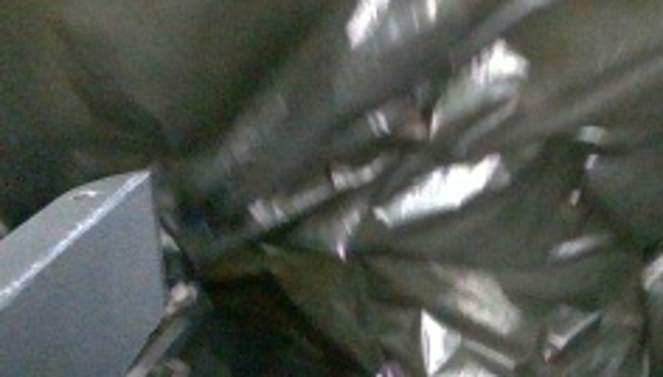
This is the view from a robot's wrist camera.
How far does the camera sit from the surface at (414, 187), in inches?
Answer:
3.4 inches
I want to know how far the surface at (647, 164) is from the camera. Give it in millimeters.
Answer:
80 millimeters
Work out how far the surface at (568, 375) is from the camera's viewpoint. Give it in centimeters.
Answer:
9.0 centimeters
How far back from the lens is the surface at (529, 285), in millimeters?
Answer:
89 millimeters
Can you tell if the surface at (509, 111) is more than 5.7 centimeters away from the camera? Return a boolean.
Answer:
true
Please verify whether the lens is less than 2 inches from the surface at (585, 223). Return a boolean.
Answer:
false
